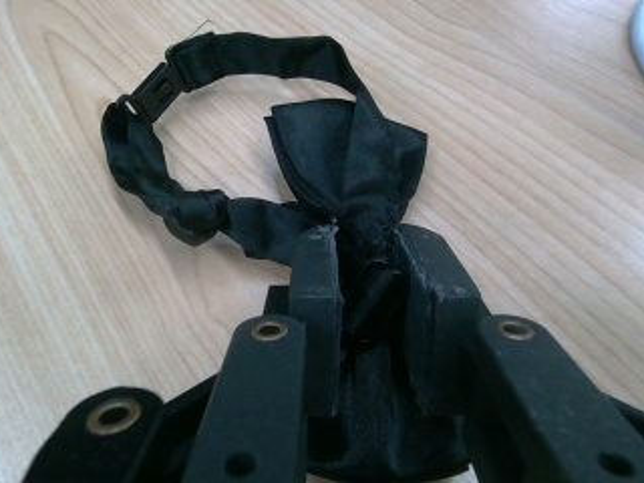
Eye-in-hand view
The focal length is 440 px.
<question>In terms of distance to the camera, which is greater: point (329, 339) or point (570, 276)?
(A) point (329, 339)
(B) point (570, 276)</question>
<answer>B</answer>
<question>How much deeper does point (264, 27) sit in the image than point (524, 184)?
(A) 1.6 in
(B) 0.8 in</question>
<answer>A</answer>
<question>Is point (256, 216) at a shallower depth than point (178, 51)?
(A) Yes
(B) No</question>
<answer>A</answer>
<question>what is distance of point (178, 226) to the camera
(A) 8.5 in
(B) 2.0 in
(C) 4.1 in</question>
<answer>C</answer>
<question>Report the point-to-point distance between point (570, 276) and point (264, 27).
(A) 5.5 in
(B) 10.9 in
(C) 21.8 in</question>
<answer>A</answer>
